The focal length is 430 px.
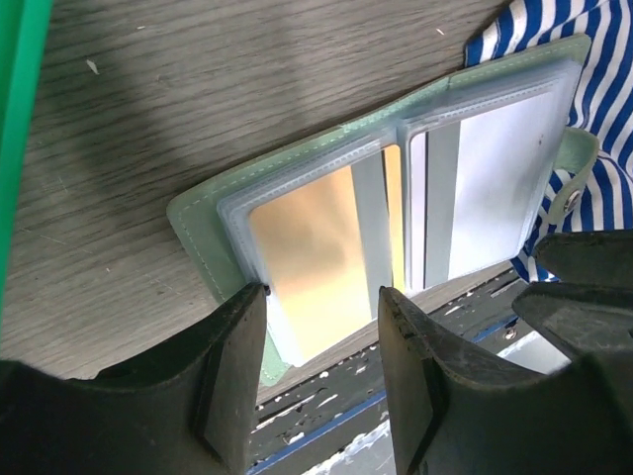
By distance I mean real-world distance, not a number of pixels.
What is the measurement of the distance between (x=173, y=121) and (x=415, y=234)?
99mm

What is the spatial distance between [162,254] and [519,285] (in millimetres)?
243

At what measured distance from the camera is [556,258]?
0.553 feet

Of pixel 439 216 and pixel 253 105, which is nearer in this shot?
pixel 253 105

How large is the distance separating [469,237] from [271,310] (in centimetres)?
9.0

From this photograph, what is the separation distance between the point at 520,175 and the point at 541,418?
0.479ft

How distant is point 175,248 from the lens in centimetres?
13.3

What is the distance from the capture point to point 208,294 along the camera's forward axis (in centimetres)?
15.2

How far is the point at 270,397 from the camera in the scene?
215 millimetres

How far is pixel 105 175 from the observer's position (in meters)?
0.109

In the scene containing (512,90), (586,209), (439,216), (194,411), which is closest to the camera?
(194,411)

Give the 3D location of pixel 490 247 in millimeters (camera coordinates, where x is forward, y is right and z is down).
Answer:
(192, 79, 5)

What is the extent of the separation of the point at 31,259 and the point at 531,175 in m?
0.175

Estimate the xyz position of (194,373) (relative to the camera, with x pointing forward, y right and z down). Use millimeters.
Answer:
(72, -21, 23)

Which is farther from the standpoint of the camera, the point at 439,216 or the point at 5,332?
the point at 439,216

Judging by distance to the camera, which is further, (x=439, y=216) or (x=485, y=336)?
(x=485, y=336)

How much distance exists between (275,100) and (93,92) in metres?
0.045

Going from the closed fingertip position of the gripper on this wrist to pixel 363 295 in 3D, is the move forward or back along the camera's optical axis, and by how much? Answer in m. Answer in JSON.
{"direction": "forward", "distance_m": 0.026}

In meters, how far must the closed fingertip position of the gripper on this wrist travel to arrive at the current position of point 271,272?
0.019

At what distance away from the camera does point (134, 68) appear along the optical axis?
0.321 feet

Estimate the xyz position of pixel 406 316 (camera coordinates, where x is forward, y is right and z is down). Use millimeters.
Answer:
(108, 23, 20)

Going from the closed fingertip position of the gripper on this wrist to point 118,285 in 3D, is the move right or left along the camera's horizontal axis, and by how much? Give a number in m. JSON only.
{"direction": "left", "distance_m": 0.062}

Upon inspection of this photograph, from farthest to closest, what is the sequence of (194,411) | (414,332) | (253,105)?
1. (253,105)
2. (414,332)
3. (194,411)

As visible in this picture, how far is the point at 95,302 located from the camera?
0.428ft

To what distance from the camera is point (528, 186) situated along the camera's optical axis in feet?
0.575

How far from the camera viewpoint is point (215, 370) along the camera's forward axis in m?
0.081

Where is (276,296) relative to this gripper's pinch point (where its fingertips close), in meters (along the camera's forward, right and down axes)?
(0.001, -0.015, 0.002)
